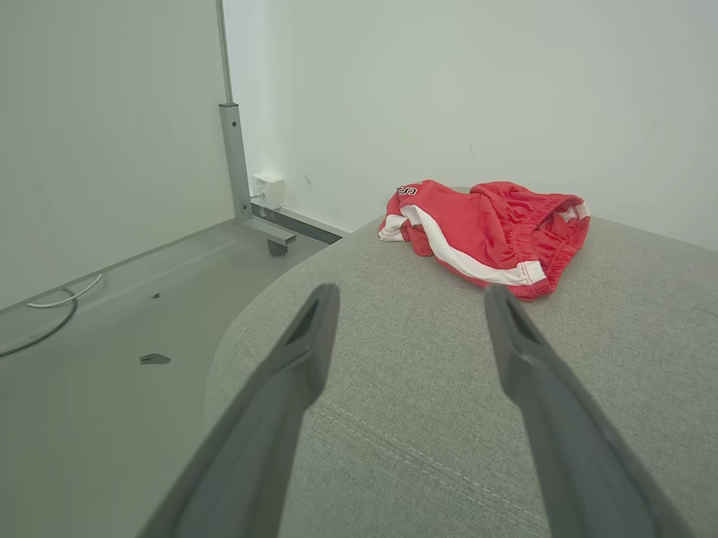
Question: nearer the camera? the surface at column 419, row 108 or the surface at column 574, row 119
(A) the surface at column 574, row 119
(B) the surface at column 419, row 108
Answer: A

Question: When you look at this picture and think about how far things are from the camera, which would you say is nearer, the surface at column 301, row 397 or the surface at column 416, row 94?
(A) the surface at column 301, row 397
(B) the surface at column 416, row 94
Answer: A

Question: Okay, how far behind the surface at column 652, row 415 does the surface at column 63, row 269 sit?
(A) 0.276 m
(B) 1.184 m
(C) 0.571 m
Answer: C

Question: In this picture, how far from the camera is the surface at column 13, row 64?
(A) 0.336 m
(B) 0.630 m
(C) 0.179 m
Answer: B

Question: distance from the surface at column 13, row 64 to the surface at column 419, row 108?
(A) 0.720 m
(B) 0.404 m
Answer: A

